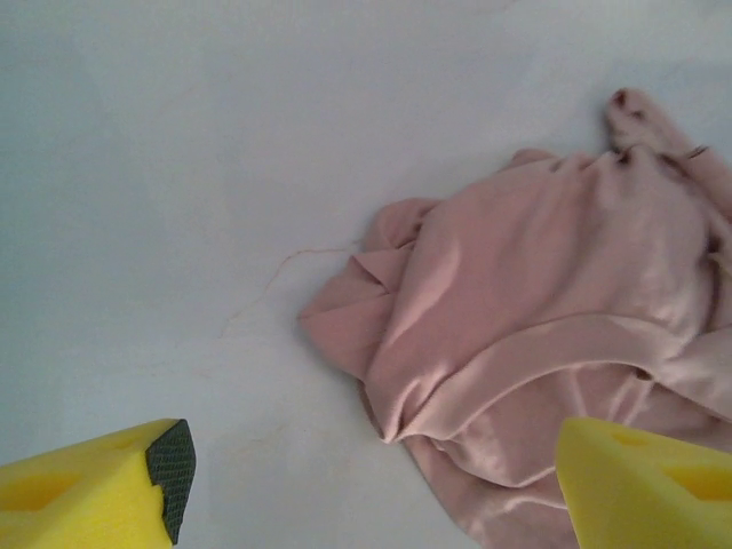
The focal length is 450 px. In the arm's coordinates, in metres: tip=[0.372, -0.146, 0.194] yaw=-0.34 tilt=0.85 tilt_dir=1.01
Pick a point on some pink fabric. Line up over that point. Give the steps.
Pink fabric: at (515, 305)
Where the gripper would land: (302, 448)
Error right in the picture ~ 0.116 m
Error up in the picture ~ 0.075 m
Picture right, in the arm's axes = (cos(yaw), sin(yaw)) = (cos(-0.34), sin(-0.34)) = (0.943, -0.333)
Picture up, in the arm's axes = (-sin(yaw), cos(yaw)) = (0.333, 0.943)
Move = error right * picture right + error up * picture up = 0.116 * (0.943, -0.333) + 0.075 * (0.333, 0.943) = (0.134, 0.032) m
New position = tip + move = (0.372, -0.146) + (0.134, 0.032) = (0.506, -0.114) m
Distance to move = sqrt(0.134**2 + 0.032**2) = 0.138 m
Already lined up (within 0.02 m)? 0.138 >= 0.02, so no
